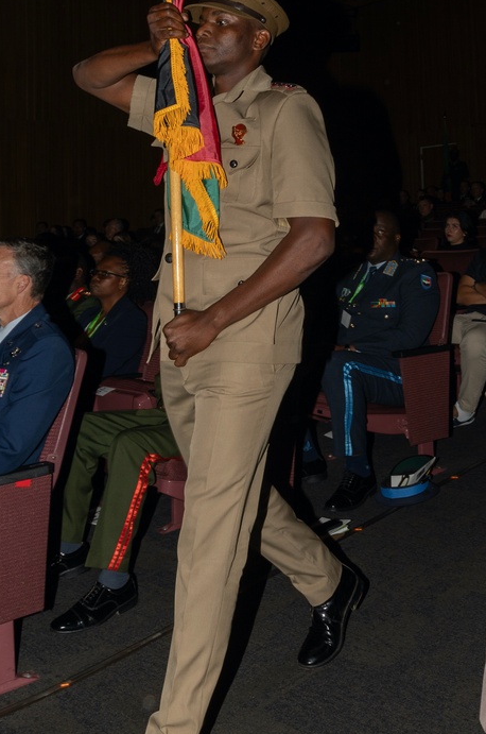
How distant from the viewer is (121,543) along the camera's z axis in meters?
2.84

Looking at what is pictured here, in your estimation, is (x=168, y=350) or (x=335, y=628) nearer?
(x=168, y=350)

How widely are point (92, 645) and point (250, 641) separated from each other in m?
0.44

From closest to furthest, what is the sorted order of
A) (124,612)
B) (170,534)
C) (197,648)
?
(197,648), (124,612), (170,534)

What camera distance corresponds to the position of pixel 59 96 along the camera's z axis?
14101mm

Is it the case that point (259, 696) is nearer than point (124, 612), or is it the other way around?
point (259, 696)

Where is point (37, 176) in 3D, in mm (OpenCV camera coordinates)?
(-3189, -2955, 14058)

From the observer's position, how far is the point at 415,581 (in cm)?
290

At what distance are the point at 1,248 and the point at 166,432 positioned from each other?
795 mm

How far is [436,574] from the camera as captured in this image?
9.65ft

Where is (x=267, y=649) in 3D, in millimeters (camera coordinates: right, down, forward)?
(69, 729, 2588)

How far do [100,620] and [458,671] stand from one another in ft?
3.38

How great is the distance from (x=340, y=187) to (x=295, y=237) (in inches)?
474

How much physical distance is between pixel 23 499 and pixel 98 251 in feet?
15.3

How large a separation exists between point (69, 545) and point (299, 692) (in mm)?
1148

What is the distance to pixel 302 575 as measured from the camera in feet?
7.97

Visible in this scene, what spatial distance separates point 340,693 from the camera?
2351 millimetres

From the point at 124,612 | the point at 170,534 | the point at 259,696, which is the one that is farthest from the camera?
the point at 170,534

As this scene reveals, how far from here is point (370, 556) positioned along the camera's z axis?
3116 millimetres

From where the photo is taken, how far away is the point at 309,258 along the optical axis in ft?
6.02

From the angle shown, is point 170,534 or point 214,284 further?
point 170,534

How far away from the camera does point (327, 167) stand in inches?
74.3

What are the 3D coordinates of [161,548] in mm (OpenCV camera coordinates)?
(-282, 618, 3388)
